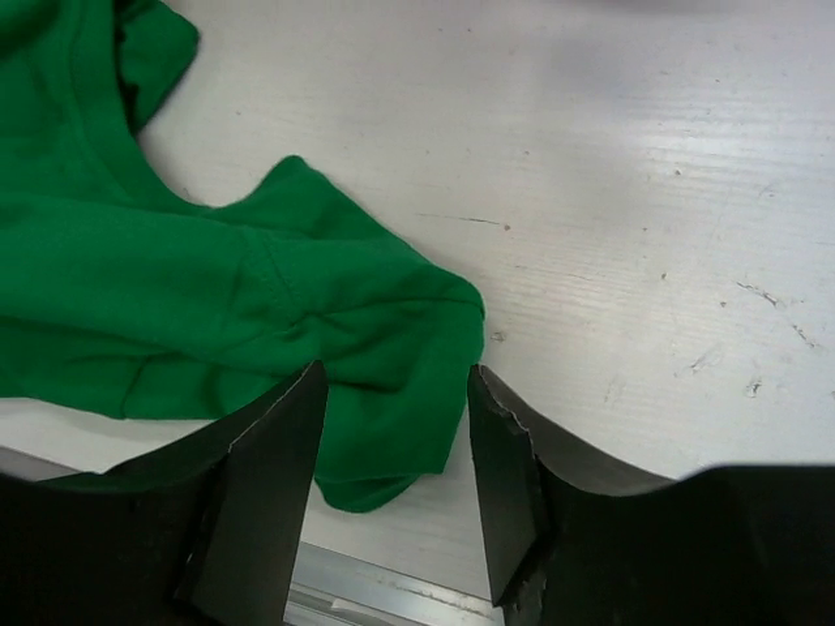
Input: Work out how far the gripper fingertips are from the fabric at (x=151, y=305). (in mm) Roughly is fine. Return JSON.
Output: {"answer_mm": 100}
